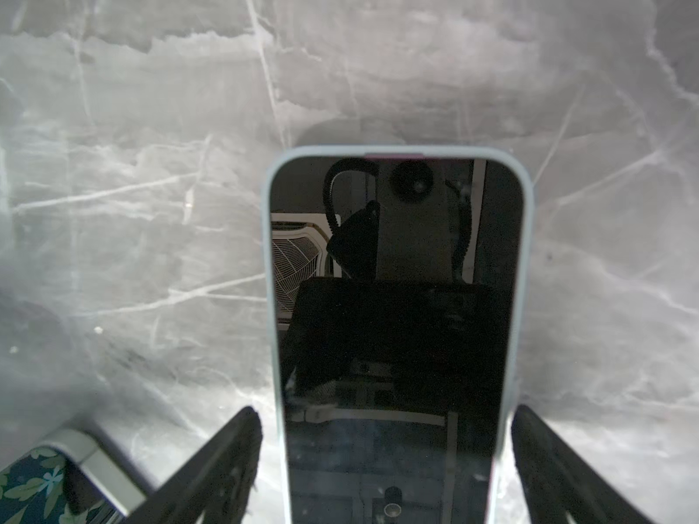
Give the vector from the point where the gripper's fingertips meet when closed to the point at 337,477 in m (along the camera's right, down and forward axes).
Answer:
(-0.013, 0.020, 0.006)

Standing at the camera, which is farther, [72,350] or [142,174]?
[72,350]

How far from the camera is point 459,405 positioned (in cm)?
8.7

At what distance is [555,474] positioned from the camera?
0.07 metres

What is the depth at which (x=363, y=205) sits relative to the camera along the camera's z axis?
0.279ft

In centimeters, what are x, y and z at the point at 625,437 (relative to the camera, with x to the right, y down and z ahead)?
(9.6, 5.7, 9.3)

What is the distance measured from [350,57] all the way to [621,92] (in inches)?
3.00

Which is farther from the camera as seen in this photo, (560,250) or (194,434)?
(194,434)

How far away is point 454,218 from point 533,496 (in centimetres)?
7.5

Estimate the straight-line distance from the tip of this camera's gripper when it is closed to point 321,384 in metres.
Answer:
0.02

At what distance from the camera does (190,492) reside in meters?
0.07

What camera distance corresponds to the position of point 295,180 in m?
0.09

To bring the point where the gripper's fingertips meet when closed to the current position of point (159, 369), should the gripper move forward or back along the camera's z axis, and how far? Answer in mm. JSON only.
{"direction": "forward", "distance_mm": 28}

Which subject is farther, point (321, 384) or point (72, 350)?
point (72, 350)

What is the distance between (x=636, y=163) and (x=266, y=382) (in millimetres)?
138

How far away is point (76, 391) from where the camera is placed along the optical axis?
0.13 meters

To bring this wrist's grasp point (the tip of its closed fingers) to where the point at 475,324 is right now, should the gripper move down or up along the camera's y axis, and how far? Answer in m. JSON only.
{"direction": "up", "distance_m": 0.031}

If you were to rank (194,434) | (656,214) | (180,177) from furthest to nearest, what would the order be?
(194,434) > (180,177) > (656,214)

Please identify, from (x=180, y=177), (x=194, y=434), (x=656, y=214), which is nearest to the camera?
(x=656, y=214)

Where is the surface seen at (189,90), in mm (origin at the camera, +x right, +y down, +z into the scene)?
(-48, -50, 96)

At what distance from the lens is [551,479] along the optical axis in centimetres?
6.8

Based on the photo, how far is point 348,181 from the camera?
0.276ft

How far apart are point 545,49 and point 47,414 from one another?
220mm

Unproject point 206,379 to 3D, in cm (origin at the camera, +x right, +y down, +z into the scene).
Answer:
(-5.3, 4.2, 12.0)

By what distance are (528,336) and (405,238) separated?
0.05 metres

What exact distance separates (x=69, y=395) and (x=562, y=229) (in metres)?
0.19

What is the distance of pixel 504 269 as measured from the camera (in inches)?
3.09
